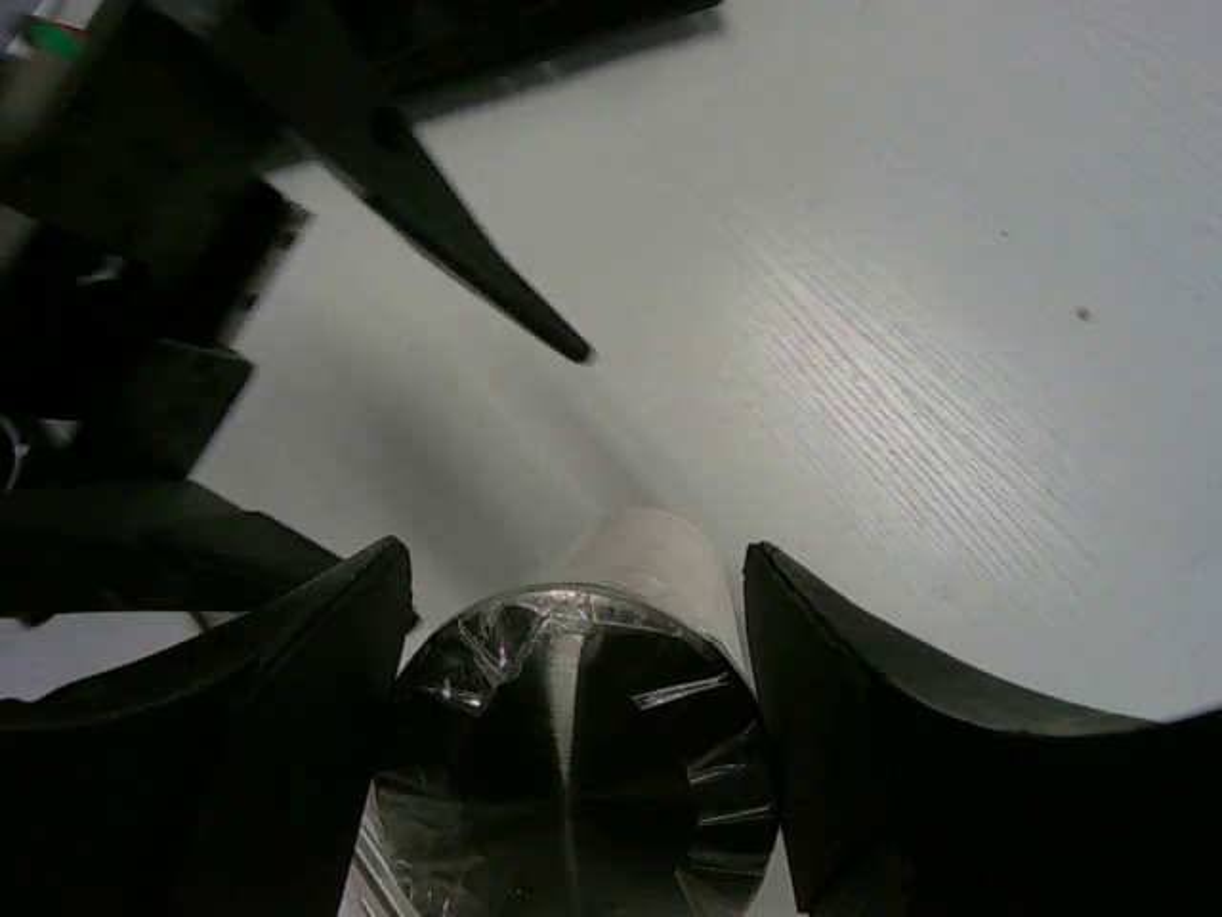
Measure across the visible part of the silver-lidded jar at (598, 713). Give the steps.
True size ≈ 6.2 cm
Endpoints: (394, 713), (757, 713)
Size in the image = 757 − 394 = 363 px
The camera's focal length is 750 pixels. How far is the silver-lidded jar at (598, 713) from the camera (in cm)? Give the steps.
Depth = focal length × true size ÷ size in the image = 750 × 6.2 ÷ 363 = 12.8 cm
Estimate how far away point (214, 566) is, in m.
0.172
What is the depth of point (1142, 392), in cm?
36.0
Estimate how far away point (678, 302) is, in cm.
42.8
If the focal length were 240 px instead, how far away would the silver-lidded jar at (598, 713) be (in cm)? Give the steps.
Depth = focal length × true size ÷ size in the image = 240 × 6.2 ÷ 363 = 4.1 cm
